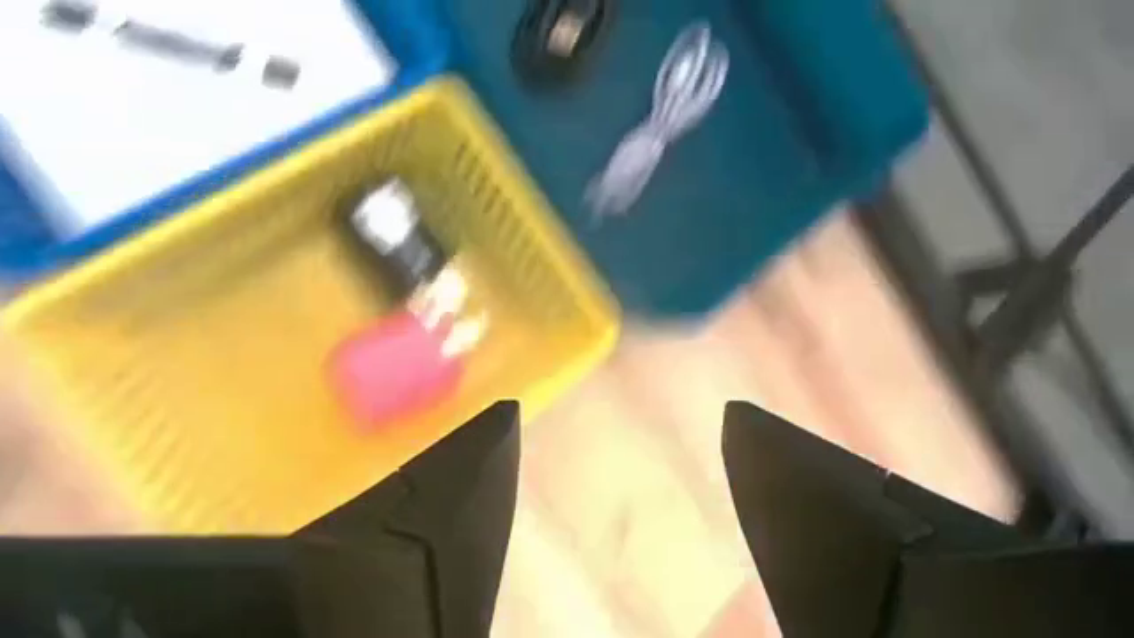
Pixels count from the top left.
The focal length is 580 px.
Left or right: in which direction does the small red charger block at 396,374 need to move to be horizontally centred, with the camera kept still? Answer: right
Is the 7 centimeters opening of the gripper too small for the small red charger block at 396,374? Answer: no
Given that the yellow tray at 179,335 won't move, must the small red charger block at 396,374 go left or right to reach it? Answer: left
